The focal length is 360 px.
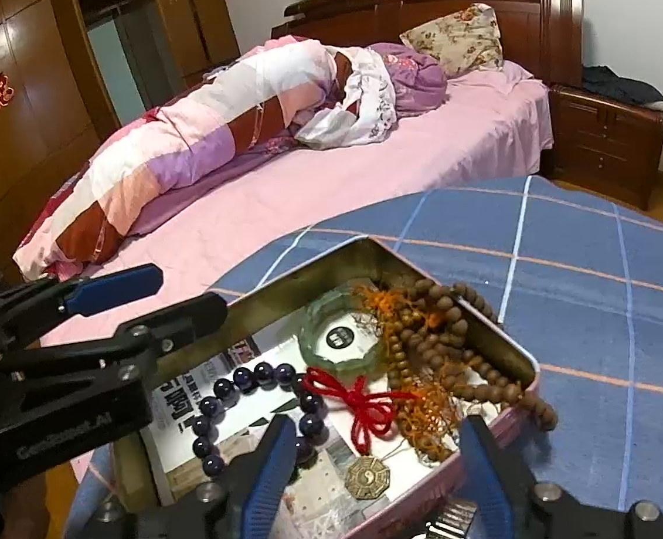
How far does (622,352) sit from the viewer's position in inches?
6.45

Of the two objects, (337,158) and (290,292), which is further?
(337,158)

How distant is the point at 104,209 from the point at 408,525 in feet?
3.009

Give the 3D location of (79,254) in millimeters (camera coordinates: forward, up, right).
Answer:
(771, 69, -657)

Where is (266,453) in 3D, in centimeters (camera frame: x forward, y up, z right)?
(8.6, -4.8, -1.9)

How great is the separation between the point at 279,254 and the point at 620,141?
1.567 m

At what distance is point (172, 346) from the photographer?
0.128m

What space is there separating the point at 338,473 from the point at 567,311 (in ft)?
0.577

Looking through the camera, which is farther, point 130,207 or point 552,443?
point 130,207

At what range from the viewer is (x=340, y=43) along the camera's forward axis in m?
1.912

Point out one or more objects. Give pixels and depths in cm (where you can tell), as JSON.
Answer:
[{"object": "dark purple bead bracelet", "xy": [267, 372]}, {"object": "brass bagua pendant", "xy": [367, 479], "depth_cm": 15.3}, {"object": "green jade bangle", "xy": [309, 342]}, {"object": "metal tin", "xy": [510, 356], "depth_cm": 14.7}, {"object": "red cord knot", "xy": [363, 403]}]

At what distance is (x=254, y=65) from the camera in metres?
0.851

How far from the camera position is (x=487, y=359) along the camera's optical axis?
16.1 cm

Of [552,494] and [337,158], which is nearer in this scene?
[552,494]

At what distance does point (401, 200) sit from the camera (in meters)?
0.335

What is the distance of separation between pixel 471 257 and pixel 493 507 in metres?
0.213

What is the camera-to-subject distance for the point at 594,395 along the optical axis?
0.501 feet

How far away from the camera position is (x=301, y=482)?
0.528 feet
